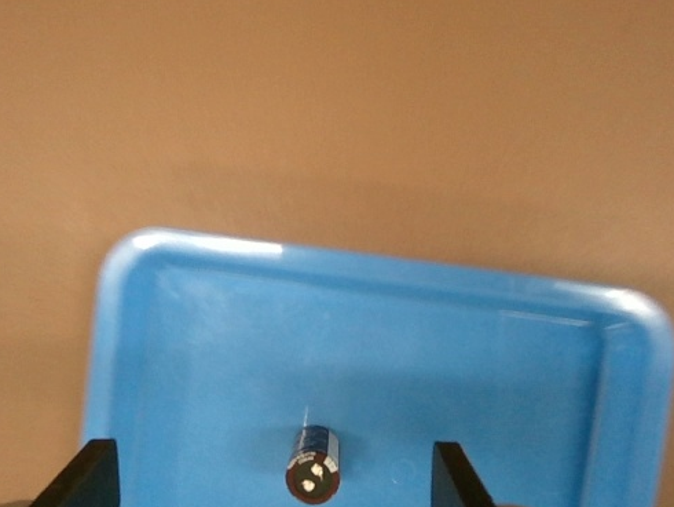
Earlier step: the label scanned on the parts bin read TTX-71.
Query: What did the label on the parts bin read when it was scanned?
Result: The label read TTX-71.
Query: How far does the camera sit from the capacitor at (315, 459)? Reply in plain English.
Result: Its depth is about 11.1 in.
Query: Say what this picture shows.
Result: It shows a blue tray on a brown surface, with a small dark cylindrical part in it between two black gripper fingers.
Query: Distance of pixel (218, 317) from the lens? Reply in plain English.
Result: Maybe 12.9 in.
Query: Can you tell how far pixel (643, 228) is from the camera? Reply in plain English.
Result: 13.1 in or so.
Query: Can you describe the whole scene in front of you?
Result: A blue tray with rounded corners and a raised rim lies on a plain tan-brown surface. A small dark cylindrical part with light markings sits in the tray. Two black gripper fingers reach in from the bottom edge of the view, one on either side of the part.
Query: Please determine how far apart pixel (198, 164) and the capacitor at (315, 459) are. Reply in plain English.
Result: About 7.4 in, straight-line.
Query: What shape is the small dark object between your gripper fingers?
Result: It is a short cylinder.
